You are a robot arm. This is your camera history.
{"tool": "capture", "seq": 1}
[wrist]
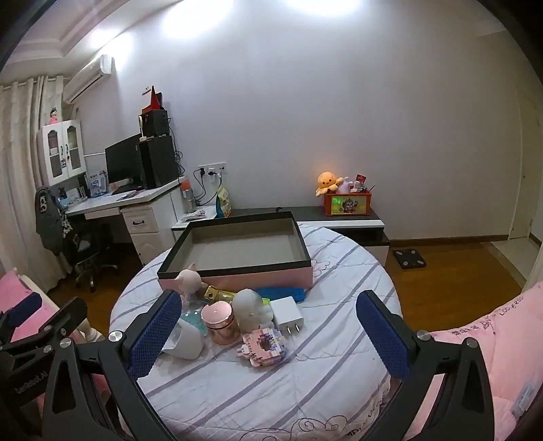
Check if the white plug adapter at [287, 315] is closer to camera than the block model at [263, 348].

no

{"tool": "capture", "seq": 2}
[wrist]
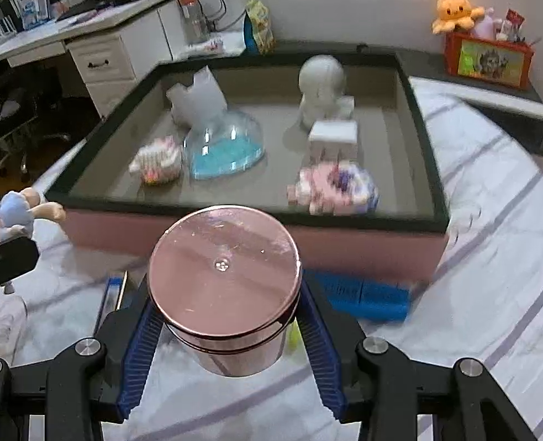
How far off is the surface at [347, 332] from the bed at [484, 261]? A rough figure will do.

Around 17 cm, point to point.

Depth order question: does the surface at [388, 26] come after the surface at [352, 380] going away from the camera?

yes

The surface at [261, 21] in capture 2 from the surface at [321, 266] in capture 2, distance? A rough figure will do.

Approximately 125 cm.

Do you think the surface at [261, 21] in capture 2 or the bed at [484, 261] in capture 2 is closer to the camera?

The bed at [484, 261] in capture 2 is closer to the camera.

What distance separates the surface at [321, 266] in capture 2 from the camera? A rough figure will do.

Roughly 21 cm.

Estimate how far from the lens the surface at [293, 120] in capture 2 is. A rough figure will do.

Somewhere near 33 cm.

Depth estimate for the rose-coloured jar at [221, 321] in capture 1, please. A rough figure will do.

25 cm, roughly.

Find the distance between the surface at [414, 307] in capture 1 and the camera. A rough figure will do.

The depth is 100 cm.

